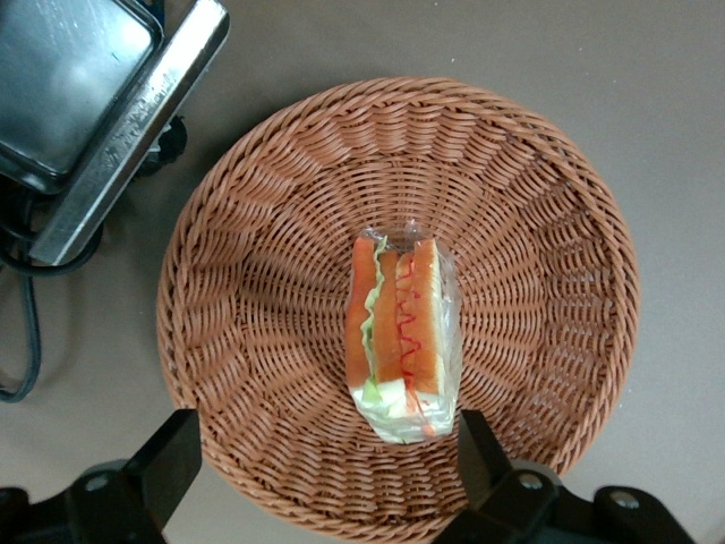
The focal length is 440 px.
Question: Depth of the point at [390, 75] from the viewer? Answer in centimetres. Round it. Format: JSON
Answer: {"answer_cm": 29}

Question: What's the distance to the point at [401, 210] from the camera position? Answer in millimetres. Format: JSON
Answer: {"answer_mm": 291}

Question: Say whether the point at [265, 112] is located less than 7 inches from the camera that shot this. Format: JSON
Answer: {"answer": false}

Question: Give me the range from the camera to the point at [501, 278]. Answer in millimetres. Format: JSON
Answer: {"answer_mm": 303}

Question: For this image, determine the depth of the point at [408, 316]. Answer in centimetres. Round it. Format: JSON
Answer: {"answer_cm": 22}

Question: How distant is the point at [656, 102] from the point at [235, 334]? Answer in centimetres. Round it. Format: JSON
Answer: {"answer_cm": 34}

